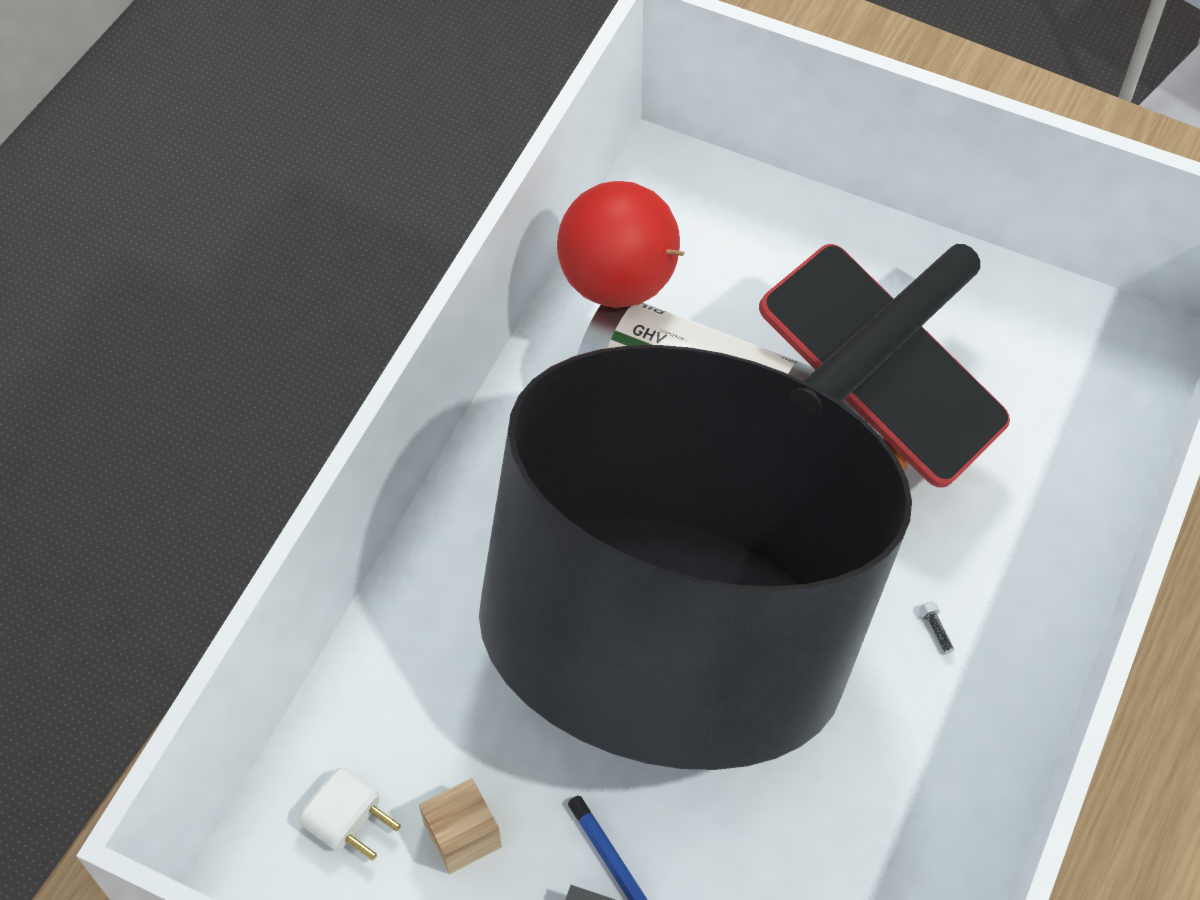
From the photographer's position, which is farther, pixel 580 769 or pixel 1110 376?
pixel 1110 376

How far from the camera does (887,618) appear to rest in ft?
3.347

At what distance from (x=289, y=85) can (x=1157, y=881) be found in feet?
5.821

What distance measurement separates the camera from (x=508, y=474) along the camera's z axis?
88.2cm

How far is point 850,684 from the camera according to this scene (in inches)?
39.37

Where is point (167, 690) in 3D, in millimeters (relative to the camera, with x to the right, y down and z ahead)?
(-462, 257, 1989)

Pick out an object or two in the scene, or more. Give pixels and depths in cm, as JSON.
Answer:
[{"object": "plug", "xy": [343, 811], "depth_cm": 94.8}, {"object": "phone", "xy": [905, 384], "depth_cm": 102.6}]

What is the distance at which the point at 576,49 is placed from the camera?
245.5 cm

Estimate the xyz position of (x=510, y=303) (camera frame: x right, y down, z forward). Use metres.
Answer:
(-0.053, -0.086, 1.093)

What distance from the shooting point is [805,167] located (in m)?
1.171

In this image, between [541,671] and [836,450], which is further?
[836,450]

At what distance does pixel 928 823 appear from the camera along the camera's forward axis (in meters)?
0.960

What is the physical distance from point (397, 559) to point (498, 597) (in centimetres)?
14.7

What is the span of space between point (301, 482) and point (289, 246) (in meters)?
0.338

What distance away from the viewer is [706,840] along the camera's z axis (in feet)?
3.137

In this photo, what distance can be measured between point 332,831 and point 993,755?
0.346m

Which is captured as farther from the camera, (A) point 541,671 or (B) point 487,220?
(B) point 487,220

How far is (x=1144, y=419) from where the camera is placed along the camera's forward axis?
1.085 metres
